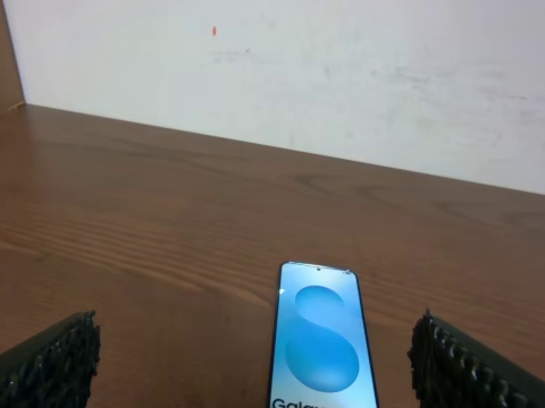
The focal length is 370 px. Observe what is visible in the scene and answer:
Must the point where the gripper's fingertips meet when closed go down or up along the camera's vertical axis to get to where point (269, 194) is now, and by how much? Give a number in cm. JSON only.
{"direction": "up", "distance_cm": 4.7}

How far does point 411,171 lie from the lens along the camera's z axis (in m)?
0.598

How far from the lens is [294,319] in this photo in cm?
30.2

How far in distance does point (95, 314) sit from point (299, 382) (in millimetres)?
166

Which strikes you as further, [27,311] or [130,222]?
[130,222]

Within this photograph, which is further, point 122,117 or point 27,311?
point 122,117

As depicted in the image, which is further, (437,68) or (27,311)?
(437,68)

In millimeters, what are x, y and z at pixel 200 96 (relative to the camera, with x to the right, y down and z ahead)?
(-116, -172, 587)

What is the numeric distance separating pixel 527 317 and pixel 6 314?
449mm

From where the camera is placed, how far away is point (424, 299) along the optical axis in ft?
1.156

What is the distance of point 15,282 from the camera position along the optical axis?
303mm

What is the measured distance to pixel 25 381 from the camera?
0.215 feet

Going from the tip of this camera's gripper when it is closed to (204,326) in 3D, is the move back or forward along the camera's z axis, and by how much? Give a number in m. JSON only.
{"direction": "forward", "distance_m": 0.197}

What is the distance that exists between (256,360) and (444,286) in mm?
211

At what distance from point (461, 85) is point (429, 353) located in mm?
532

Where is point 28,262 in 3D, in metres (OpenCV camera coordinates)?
(-0.222, 0.053, 0.325)

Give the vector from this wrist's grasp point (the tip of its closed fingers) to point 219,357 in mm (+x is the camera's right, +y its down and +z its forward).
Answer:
(-35, 80, 176)

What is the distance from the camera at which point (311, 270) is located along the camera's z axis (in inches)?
14.06

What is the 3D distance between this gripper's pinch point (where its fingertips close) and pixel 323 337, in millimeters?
212

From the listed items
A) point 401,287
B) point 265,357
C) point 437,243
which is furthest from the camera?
point 437,243

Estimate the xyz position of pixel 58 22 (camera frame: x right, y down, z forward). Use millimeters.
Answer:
(-341, -291, 569)

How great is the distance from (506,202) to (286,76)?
0.372 metres

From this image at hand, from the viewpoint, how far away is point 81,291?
305mm

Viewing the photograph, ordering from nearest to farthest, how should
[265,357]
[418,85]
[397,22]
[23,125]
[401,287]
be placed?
[265,357]
[401,287]
[397,22]
[418,85]
[23,125]

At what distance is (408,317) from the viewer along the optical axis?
1.083 feet

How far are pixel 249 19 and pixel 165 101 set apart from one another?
0.623 feet

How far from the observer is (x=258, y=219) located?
0.430 metres
